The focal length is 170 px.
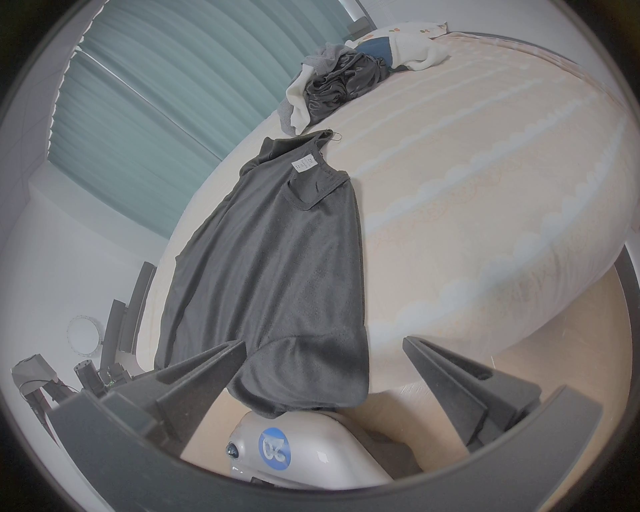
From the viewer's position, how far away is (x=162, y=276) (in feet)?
2.11

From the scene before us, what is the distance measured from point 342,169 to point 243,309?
7.86 inches

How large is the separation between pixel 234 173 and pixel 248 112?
1106 mm

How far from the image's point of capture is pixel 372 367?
98 millimetres

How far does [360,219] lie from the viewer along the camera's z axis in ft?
0.47

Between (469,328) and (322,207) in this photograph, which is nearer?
(469,328)

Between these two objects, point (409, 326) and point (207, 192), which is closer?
point (409, 326)

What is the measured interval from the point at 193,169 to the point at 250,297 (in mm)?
1931

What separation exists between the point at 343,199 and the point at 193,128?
1.80m

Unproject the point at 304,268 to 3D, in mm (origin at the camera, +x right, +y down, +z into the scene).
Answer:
(-13, 11, 152)

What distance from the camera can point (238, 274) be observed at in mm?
222

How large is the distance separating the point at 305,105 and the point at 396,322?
1.351 ft

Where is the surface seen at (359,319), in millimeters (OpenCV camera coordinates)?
(26, 42, 109)

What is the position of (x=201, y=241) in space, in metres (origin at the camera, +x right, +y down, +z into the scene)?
(-0.297, -0.037, 0.384)

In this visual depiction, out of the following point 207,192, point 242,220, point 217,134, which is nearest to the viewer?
point 242,220

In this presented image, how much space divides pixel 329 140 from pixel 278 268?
223 mm

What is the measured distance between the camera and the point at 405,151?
0.494 feet

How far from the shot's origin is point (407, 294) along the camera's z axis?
10.0 centimetres

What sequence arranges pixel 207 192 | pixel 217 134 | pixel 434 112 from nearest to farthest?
1. pixel 434 112
2. pixel 207 192
3. pixel 217 134

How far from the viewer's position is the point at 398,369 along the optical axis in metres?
0.09

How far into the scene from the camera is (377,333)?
0.336 ft

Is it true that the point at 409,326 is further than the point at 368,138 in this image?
No

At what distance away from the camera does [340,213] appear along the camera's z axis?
154 mm
